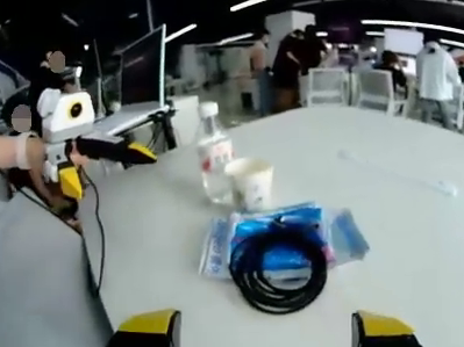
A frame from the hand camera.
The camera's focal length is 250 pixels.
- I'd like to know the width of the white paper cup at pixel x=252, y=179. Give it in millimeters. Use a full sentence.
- The span of the white paper cup at pixel x=252, y=179 from edge to edge is 59 millimeters.
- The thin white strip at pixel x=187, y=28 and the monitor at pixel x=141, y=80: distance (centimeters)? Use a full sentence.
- The thin white strip at pixel x=187, y=28 and the monitor at pixel x=141, y=80 sit about 458.7 centimeters from each other.
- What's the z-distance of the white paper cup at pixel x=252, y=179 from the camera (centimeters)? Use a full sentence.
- The white paper cup at pixel x=252, y=179 has a depth from the camera of 34.9 centimeters.
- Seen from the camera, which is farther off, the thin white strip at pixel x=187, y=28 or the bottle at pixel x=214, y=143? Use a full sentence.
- Between the thin white strip at pixel x=187, y=28 and the bottle at pixel x=214, y=143, the one lying at greater depth is the thin white strip.
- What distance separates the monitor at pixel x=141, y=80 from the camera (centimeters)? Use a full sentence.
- The monitor at pixel x=141, y=80 is at a depth of 62.9 centimeters.
